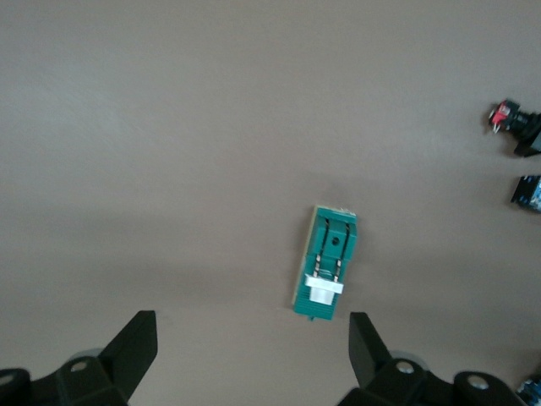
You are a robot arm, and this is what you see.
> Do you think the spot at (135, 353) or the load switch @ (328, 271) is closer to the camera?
Of the spot at (135, 353) and the load switch @ (328, 271), the shallower in depth is the spot at (135, 353).
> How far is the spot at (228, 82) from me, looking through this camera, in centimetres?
The z-distance from the camera to the spot at (228, 82) is 37 centimetres.
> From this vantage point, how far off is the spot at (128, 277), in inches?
Seen from the camera, the spot at (128, 277) lies at a depth of 15 inches.
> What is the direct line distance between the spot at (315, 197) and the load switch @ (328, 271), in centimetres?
From the spot at (315, 197) to the load switch @ (328, 271) it is 9 centimetres.
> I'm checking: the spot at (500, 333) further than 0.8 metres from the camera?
no
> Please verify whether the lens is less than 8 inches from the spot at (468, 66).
no
